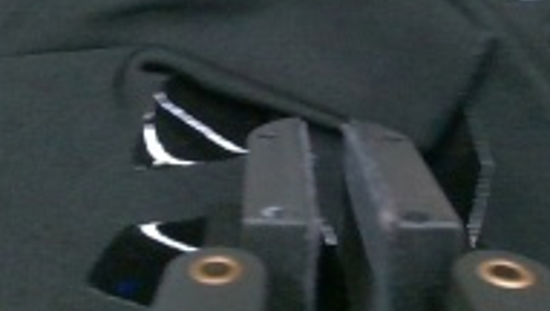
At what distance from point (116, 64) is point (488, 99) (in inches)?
2.71

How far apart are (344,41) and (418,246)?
5.4 centimetres

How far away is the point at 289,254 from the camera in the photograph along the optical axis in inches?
2.95

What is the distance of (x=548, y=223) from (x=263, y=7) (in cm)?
6.2

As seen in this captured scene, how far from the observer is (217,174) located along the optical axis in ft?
0.356

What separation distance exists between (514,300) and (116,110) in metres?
0.075

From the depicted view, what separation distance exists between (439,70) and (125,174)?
0.059m

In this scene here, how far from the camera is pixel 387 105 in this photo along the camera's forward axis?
0.112 meters

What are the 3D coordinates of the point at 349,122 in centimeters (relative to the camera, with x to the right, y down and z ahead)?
(1.3, -0.6, 11.0)

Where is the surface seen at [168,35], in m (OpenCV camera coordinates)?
(-0.021, -0.023, 0.119)

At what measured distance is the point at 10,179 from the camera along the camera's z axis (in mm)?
105

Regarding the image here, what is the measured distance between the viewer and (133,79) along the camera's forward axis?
11.5 cm

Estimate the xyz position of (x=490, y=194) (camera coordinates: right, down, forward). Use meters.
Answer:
(0.035, 0.006, 0.102)

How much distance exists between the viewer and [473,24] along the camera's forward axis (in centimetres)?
13.2

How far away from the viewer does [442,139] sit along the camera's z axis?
0.110 m

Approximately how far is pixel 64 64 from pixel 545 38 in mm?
99

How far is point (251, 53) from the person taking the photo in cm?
11.7

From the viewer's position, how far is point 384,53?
114mm
